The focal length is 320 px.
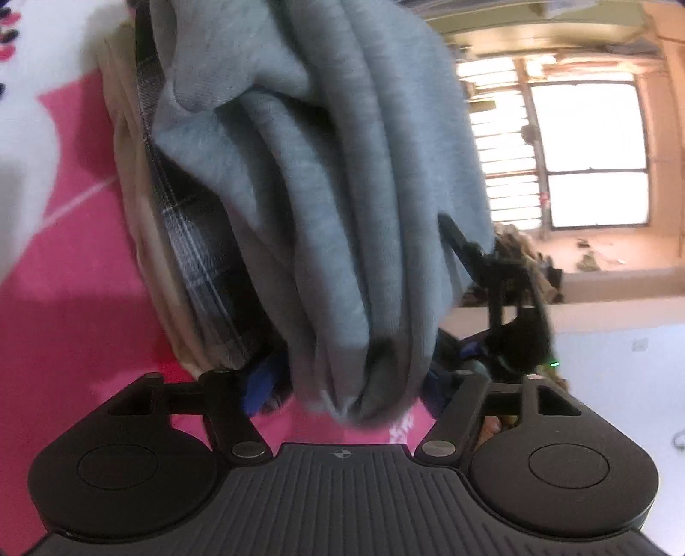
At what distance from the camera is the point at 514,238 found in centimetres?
169.2

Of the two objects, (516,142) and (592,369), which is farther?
(516,142)

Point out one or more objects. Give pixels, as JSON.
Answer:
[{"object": "bright window", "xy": [595, 154]}, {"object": "pink sheet", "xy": [64, 299]}]

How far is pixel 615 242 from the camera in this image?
203.1cm

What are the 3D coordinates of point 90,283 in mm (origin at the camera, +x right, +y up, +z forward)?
(-101, -1, 97)

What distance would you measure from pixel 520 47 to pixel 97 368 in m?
2.215

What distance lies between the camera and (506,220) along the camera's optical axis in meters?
2.631

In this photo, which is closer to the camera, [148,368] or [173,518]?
[173,518]

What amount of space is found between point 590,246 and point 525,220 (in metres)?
0.679

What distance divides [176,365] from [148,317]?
2.8 cm

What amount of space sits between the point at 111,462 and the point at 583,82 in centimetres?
321.6

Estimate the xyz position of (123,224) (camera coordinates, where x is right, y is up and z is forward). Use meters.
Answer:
(-0.094, 0.024, 0.111)

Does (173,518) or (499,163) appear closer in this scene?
(173,518)

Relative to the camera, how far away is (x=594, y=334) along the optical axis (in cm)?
120.9

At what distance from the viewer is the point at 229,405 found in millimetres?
79

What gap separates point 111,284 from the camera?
0.348 feet

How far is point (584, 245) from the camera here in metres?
2.168

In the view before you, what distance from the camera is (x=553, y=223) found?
8.204ft
